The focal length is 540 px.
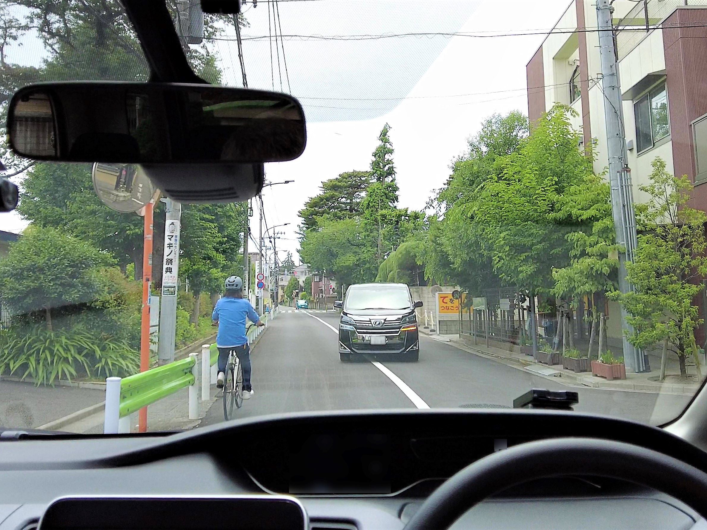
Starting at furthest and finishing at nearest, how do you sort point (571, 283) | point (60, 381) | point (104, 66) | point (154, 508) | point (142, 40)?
1. point (571, 283)
2. point (60, 381)
3. point (104, 66)
4. point (142, 40)
5. point (154, 508)

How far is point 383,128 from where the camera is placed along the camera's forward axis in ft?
11.4

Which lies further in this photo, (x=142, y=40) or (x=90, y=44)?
(x=90, y=44)

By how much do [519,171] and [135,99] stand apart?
5.24 meters

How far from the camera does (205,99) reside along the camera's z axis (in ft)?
6.14

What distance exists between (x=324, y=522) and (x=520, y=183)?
5.07 m

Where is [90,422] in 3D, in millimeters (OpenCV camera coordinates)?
(-1756, 1048, 3561)

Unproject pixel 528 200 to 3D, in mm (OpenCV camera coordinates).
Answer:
(1890, -691, 5893)

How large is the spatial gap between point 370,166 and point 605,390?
7.19ft

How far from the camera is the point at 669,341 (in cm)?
359

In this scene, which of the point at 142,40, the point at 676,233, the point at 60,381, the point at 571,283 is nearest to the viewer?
the point at 142,40

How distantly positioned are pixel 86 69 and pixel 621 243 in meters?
4.65

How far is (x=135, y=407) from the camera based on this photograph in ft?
11.7

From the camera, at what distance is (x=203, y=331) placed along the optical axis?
237 inches

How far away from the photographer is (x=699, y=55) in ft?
13.8

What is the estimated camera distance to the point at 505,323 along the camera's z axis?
5.38 meters

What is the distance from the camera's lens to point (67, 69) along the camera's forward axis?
2421 mm

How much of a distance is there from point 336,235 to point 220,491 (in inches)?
230

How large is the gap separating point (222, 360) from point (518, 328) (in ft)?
9.50

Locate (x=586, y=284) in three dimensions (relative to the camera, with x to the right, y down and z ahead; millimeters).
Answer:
(2174, 183, 5123)

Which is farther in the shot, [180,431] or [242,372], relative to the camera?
[242,372]

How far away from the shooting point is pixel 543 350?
465 centimetres

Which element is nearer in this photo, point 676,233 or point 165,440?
point 165,440
